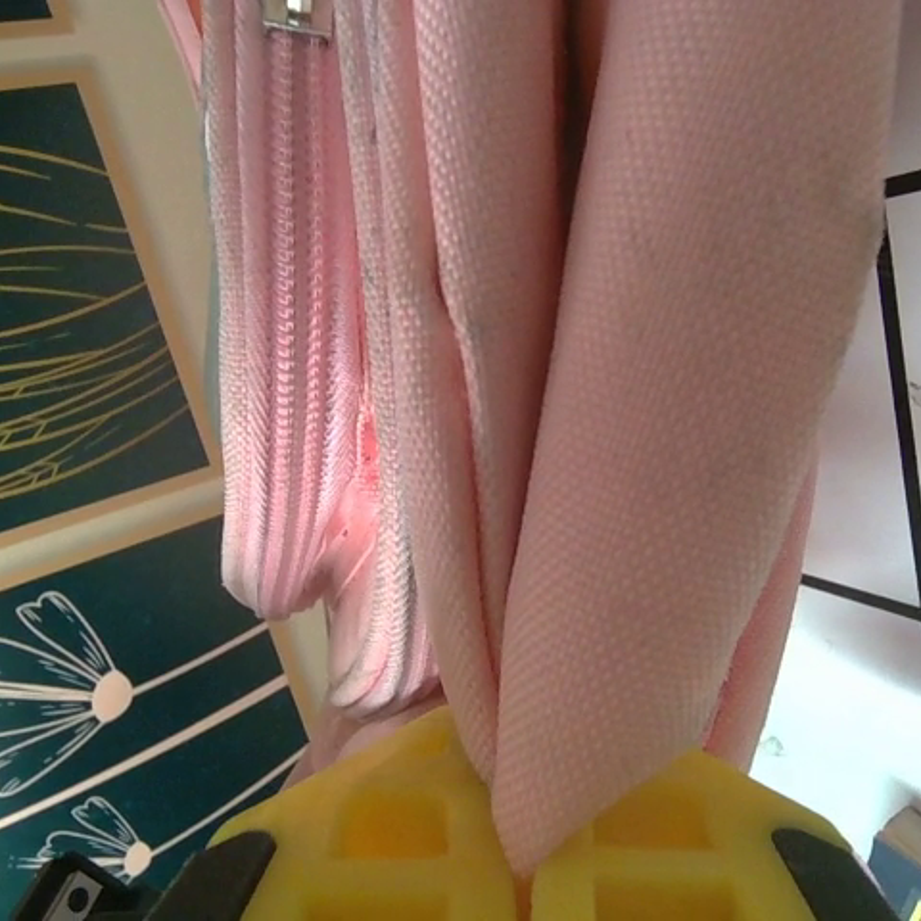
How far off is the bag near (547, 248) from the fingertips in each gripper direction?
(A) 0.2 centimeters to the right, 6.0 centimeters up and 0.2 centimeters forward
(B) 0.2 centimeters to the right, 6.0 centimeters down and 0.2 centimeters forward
A
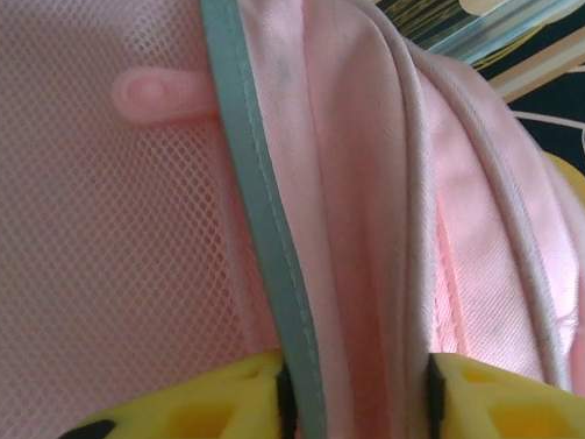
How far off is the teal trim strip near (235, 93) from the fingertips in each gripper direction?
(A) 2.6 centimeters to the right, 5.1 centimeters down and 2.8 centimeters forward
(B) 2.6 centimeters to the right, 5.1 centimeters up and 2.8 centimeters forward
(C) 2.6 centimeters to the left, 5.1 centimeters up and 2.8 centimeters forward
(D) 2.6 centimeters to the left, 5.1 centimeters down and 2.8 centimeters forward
C
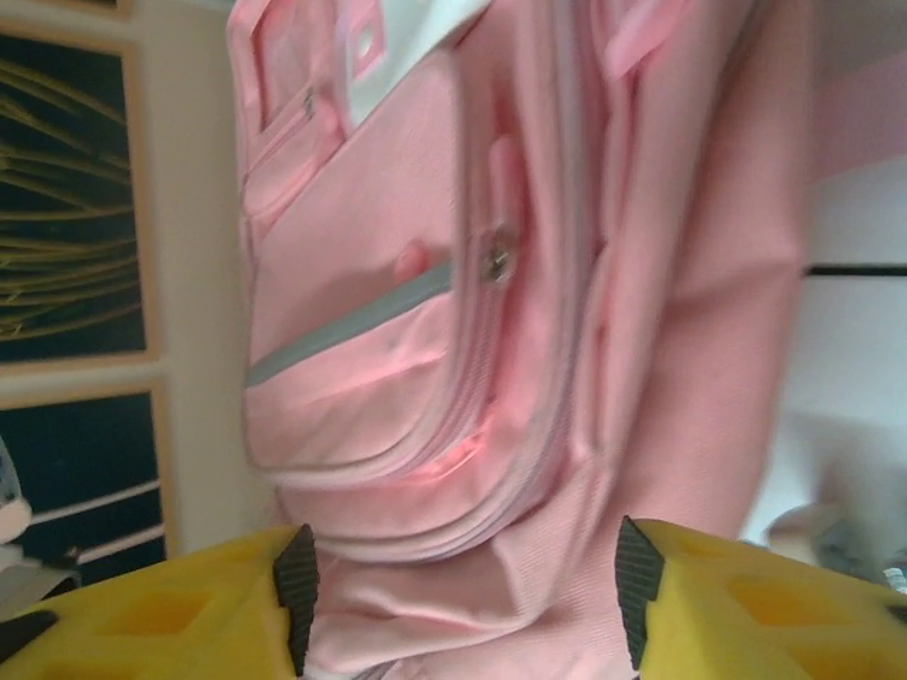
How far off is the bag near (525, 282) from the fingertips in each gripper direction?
1.8 centimeters to the right, 1.7 centimeters up and 8.4 centimeters forward
